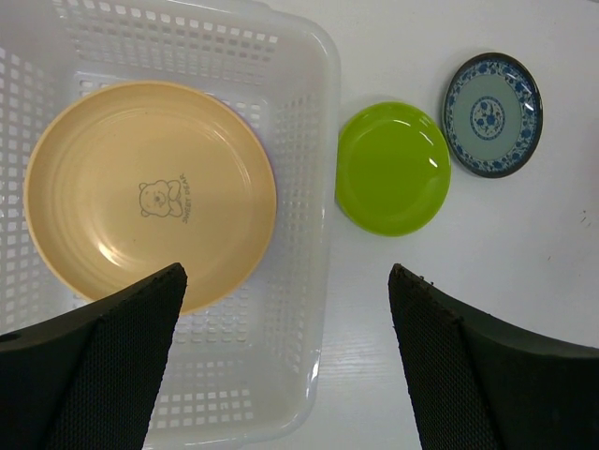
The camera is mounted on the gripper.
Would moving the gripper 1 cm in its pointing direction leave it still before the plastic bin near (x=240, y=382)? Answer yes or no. yes
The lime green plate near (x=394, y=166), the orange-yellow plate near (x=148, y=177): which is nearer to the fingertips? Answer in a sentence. The orange-yellow plate is closer.
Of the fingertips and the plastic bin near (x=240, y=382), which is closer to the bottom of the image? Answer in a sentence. The plastic bin near (x=240, y=382) is nearer the bottom of the image than the fingertips.
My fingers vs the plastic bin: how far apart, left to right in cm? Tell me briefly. From here, 5.2 cm to the left.
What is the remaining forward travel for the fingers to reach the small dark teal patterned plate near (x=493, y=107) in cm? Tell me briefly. 33.3 cm forward.
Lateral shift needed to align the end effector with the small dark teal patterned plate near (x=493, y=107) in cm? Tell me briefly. Something like 25.0 cm to the right.
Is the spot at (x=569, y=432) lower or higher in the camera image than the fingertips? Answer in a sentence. In the camera image, the spot at (x=569, y=432) appears lower than the fingertips.
